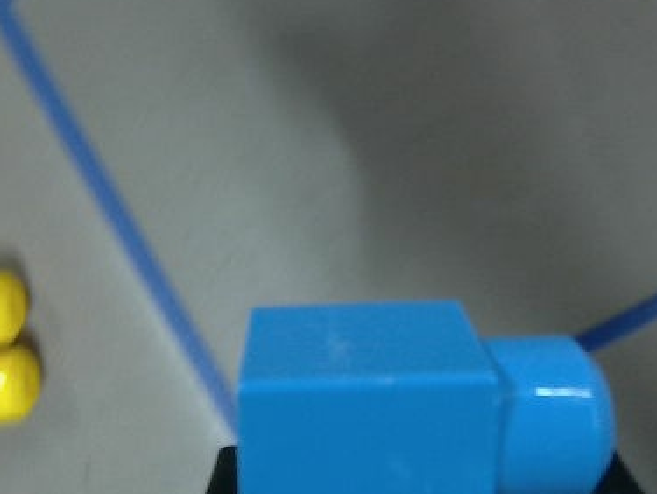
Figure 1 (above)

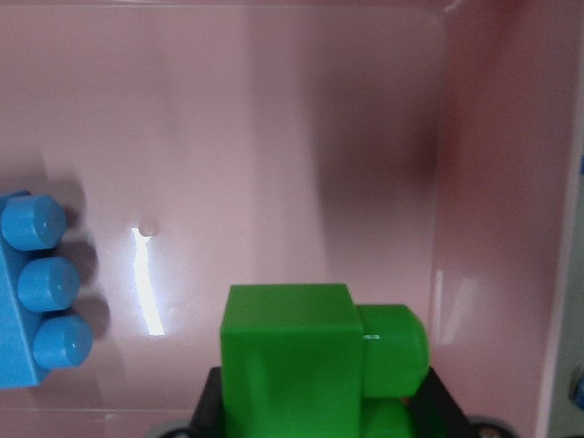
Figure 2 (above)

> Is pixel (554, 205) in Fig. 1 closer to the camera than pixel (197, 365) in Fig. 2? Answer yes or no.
no
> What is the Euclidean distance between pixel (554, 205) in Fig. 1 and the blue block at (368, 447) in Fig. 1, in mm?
roughly 237 mm
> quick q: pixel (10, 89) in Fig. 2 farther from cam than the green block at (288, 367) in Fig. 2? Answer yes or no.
yes
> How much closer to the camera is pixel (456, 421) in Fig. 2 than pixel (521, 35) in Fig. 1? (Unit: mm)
200 mm
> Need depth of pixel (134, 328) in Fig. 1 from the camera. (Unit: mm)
roughly 352 mm
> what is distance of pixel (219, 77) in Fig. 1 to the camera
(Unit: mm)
roughly 325 mm
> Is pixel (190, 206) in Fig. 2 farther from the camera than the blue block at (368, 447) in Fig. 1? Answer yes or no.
yes
